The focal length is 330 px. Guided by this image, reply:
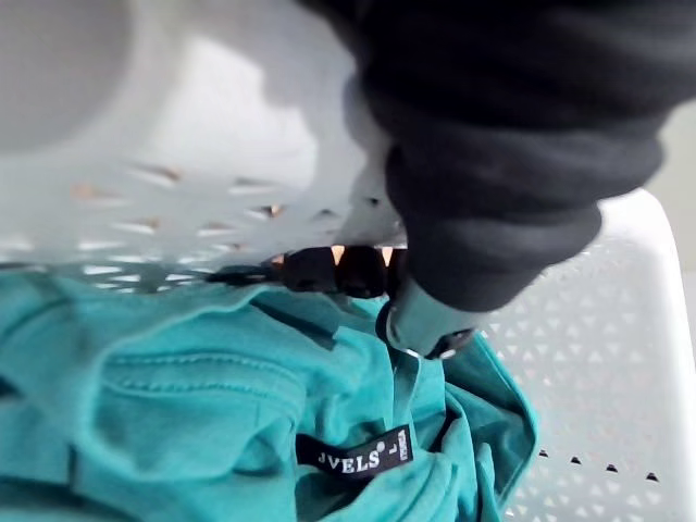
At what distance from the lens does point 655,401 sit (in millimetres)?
175

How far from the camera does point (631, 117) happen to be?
0.042m

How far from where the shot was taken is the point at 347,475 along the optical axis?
0.467 ft

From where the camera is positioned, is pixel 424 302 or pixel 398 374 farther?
pixel 398 374

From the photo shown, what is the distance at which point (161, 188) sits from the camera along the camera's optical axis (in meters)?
0.066

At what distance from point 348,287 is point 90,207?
0.068 metres

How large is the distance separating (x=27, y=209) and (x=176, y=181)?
3.3 cm

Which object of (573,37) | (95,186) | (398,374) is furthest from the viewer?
(398,374)

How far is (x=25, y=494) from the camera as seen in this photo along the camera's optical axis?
9.0 cm

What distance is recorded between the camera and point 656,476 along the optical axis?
6.81 inches

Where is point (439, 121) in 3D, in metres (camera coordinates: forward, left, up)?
(0.047, -0.012, 0.021)

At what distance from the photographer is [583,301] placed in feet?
0.623

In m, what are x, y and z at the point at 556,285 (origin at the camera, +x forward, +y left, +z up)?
(0.198, -0.120, -0.009)

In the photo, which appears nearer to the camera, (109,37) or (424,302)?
(109,37)

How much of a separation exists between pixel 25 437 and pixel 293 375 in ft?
0.249

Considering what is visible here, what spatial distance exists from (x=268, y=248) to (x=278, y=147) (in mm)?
49

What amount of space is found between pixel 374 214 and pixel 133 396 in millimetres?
89

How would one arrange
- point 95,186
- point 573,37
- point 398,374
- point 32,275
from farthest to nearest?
point 398,374 → point 32,275 → point 95,186 → point 573,37

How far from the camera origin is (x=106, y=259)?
95mm

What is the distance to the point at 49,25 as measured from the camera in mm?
39

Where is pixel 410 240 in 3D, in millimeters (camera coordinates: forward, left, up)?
(71, -12, 7)

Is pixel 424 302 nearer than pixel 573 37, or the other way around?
pixel 573 37

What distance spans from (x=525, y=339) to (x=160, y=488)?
0.203 meters
